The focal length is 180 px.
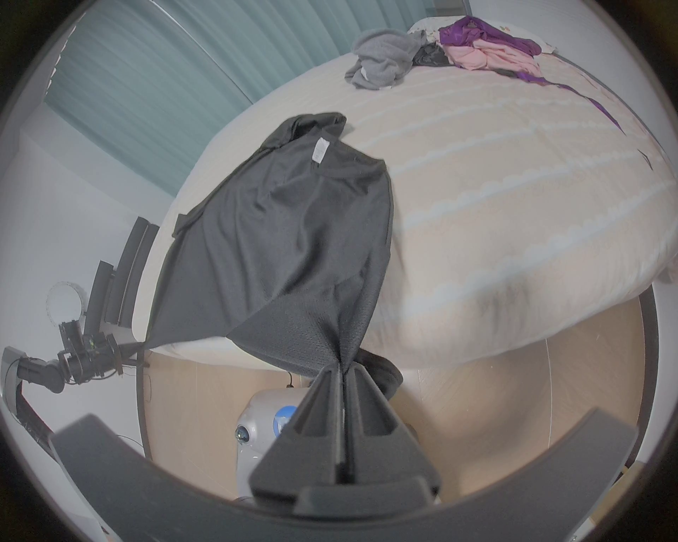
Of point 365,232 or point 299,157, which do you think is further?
point 299,157

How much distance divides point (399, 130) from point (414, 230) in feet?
0.570

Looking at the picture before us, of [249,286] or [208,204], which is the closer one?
[249,286]

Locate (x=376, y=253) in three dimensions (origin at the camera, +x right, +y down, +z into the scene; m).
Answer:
(0.032, -0.015, 0.152)

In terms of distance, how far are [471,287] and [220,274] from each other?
0.305 meters

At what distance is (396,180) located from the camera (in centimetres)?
18.6

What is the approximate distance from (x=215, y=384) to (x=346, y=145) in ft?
3.730

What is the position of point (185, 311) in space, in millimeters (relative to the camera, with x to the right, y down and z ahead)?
(-270, 71, 260)

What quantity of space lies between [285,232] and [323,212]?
53 mm

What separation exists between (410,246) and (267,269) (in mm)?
155

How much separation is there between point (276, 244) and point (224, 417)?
3.260 feet

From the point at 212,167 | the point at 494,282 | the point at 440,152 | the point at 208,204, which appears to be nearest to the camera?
the point at 494,282

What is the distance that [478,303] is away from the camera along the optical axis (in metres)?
0.119

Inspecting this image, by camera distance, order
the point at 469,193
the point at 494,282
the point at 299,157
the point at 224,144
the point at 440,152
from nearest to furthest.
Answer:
the point at 494,282
the point at 469,193
the point at 440,152
the point at 299,157
the point at 224,144

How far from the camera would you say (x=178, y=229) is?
390 mm

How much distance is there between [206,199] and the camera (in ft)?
1.283

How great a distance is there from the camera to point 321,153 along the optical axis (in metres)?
0.221

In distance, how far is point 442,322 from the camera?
12.8 centimetres

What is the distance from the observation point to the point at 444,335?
127 millimetres

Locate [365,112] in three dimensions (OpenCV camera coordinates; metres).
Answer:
(0.049, -0.289, 0.265)

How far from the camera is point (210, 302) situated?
235mm

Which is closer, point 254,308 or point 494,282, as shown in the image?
point 494,282

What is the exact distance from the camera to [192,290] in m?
0.271
